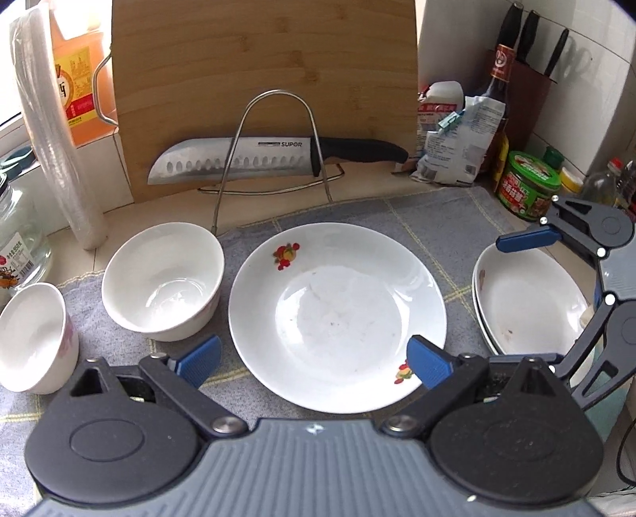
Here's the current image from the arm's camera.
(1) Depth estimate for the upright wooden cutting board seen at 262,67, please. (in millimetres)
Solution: 249mm.
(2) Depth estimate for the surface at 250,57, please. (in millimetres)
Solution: 238mm.
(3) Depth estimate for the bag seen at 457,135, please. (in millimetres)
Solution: 368mm.
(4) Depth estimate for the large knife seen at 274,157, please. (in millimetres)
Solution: 297mm.
